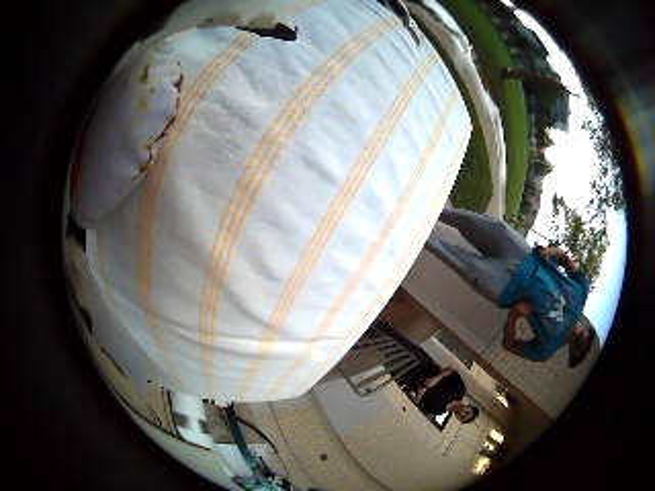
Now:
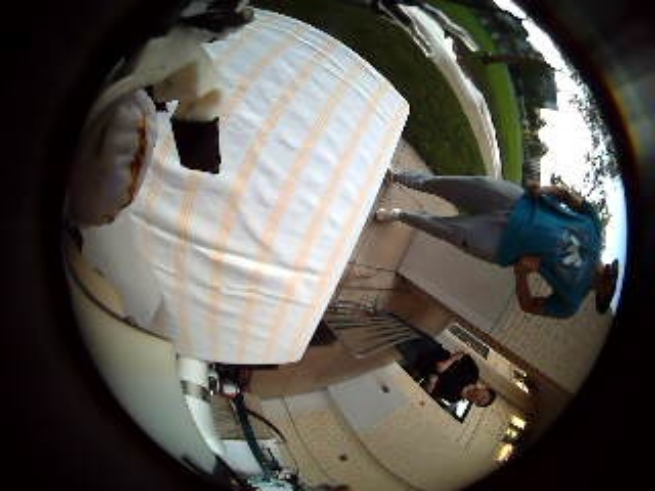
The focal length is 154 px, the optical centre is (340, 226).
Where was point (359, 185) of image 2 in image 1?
[410, 235]
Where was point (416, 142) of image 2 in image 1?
hidden
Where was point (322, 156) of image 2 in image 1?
[374, 196]
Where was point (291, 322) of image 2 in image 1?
[299, 375]
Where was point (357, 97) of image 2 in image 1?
[428, 104]
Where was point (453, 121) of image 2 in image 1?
hidden
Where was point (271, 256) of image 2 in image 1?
[281, 334]
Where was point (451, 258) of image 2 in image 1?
[452, 276]
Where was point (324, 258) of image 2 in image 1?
[347, 324]
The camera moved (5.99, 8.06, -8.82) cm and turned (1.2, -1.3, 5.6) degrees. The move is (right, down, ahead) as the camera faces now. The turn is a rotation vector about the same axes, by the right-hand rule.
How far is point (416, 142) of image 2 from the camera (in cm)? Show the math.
In image 1: hidden, so can't triangulate
Estimated depth: about 120.3 cm
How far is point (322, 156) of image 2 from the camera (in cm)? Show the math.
In image 1: (374, 196)
Lens distortion: small
With the camera's turn undone = (374, 196) rotated by (-1.2, 1.3, -5.6) degrees = (375, 196)
Disparity in x = 375 - 322 = 53 px
Pixels from centre = 375 - 340 = 35 px
Depth = (focal length * move right - pixels from centre * move ahead) / disparity = (154 * 5.99 - 35 * (-8.82)) / 53 = (922.46 - (-308.7)) / 53 = 1231.16 / 53 = 23.2 cm
